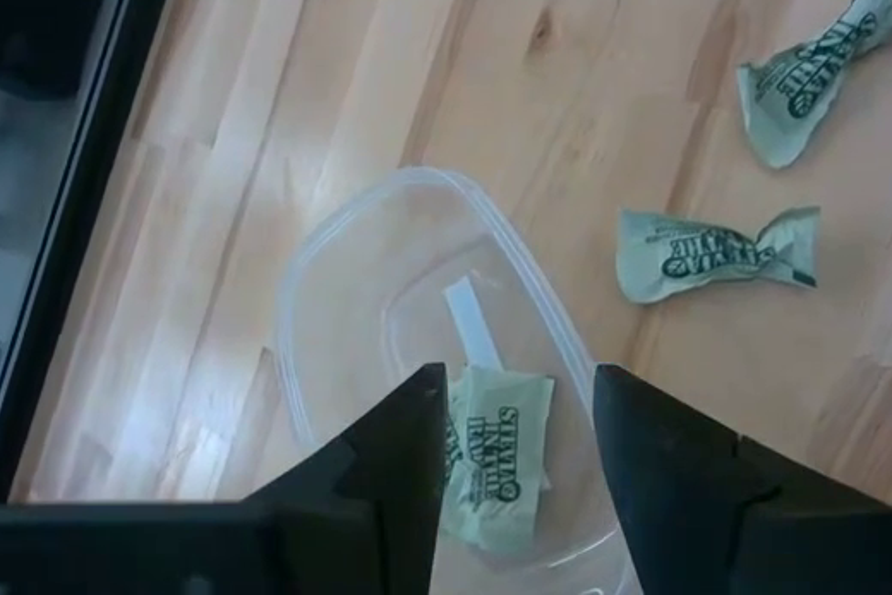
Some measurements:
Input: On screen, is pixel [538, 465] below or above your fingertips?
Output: In the picture, pixel [538, 465] is below the fingertips.
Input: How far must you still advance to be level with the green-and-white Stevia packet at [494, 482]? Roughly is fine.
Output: 6 centimeters along the approach axis.
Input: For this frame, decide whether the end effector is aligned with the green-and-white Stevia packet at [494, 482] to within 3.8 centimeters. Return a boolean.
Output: false
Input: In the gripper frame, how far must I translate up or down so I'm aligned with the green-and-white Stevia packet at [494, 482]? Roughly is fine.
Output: It's 7 centimeters down.
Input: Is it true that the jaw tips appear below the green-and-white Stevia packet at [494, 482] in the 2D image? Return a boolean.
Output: False.
